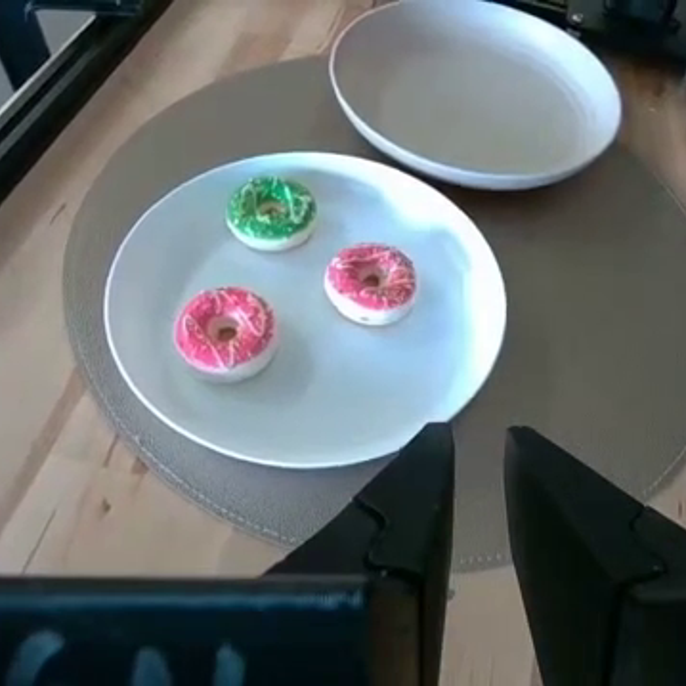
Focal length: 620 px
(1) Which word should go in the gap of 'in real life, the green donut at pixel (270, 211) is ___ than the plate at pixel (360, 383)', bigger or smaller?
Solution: smaller
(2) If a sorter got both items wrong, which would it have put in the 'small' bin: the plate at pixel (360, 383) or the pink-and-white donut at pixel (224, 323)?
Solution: the plate
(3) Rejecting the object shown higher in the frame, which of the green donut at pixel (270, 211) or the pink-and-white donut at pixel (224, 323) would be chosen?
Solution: the pink-and-white donut
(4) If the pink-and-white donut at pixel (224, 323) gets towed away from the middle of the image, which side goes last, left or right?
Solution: right
